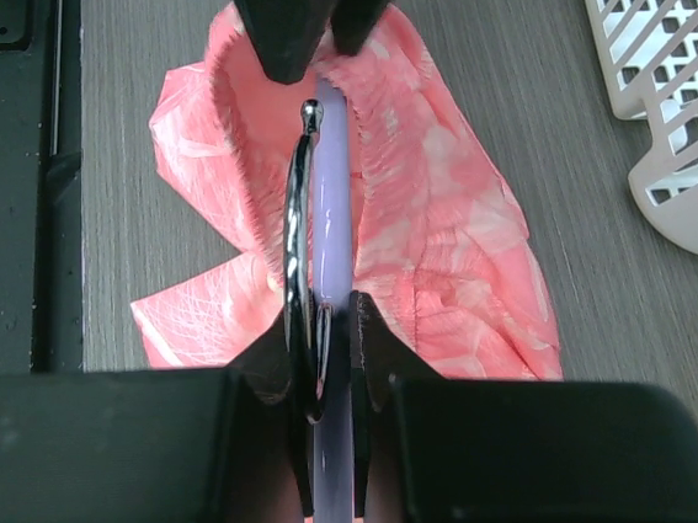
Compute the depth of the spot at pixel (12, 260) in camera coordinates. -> About 0.32 meters.
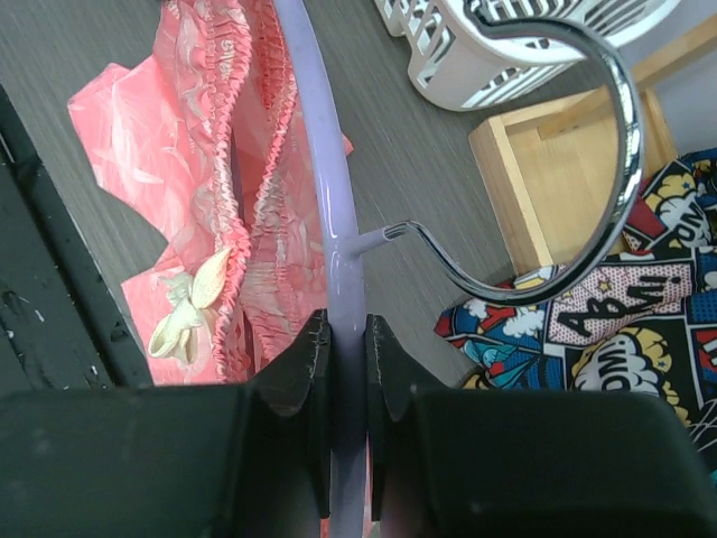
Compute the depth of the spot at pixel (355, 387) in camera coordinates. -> About 0.12 meters.
